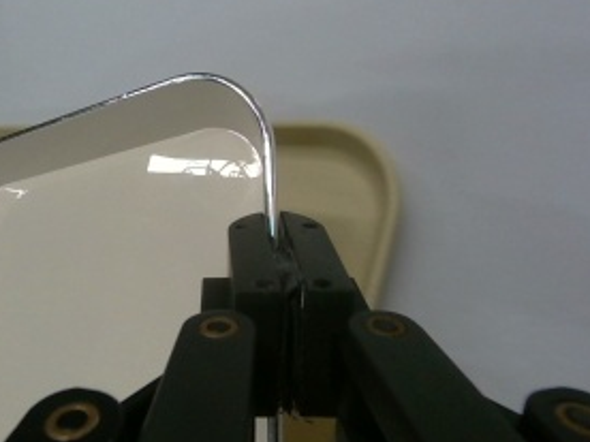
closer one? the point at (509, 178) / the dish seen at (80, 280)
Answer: Looks like the point at (509, 178).
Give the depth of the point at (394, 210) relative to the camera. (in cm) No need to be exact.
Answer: I'd say 14 cm.
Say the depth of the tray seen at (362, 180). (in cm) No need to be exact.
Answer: About 16 cm from the camera.
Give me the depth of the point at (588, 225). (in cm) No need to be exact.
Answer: 13 cm from the camera.
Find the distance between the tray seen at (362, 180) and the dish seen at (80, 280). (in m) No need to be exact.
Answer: approx 0.12 m
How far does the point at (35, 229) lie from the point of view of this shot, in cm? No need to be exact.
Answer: Close to 19 cm.
